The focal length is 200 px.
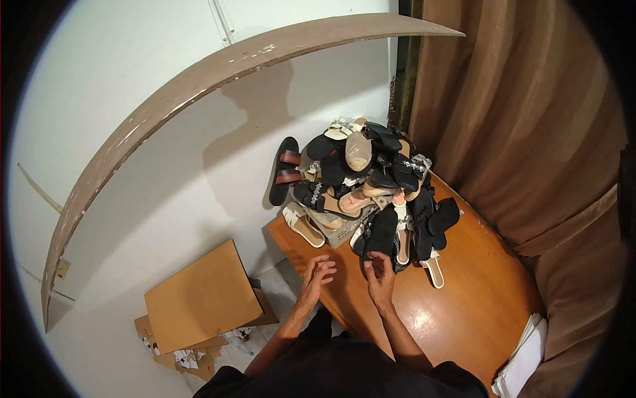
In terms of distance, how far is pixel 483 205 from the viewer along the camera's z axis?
27.40 inches

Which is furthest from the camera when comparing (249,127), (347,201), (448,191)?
(448,191)

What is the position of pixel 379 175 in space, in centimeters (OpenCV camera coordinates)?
(17.6, -6.8, 61.9)

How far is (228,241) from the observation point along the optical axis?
0.90m

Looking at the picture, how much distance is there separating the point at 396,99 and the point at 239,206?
853 millimetres

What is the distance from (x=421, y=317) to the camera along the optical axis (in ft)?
1.97

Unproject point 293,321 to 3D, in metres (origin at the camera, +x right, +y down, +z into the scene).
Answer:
(-0.066, 0.278, 0.390)

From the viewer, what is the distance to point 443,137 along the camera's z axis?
0.73 meters

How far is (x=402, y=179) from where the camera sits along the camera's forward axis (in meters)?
0.57

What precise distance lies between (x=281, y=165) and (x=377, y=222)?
1.363 feet

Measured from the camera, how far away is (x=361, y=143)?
0.68m

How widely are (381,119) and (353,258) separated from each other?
659mm

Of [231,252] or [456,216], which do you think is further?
[231,252]

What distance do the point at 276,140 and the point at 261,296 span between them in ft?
3.58

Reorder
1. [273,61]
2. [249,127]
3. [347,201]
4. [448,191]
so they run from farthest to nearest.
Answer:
[448,191] > [347,201] > [249,127] > [273,61]

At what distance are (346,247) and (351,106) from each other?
0.58 m

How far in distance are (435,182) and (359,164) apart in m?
0.48

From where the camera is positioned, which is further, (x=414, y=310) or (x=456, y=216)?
(x=456, y=216)

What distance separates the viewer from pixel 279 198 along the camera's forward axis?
77.0 centimetres

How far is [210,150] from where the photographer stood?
57.0 cm

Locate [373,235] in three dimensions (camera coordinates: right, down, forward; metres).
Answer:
(0.191, 0.144, 0.742)

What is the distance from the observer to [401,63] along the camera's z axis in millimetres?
674
